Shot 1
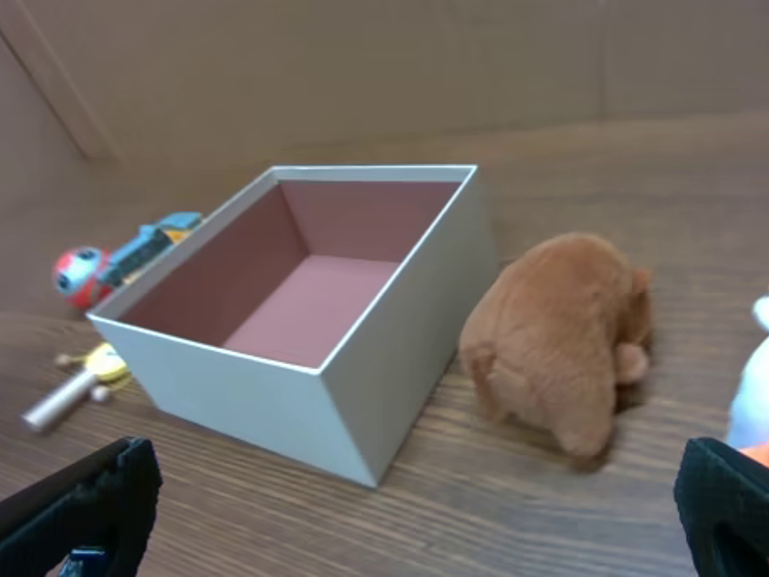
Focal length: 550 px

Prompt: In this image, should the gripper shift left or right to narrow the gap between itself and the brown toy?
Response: right

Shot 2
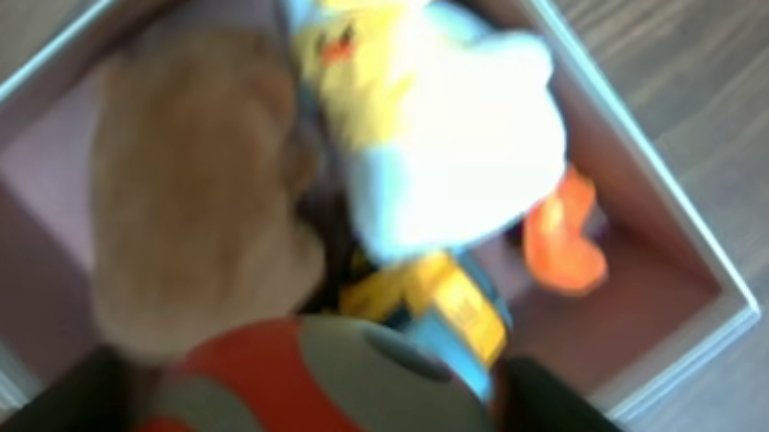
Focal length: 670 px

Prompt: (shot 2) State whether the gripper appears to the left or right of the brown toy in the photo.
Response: right

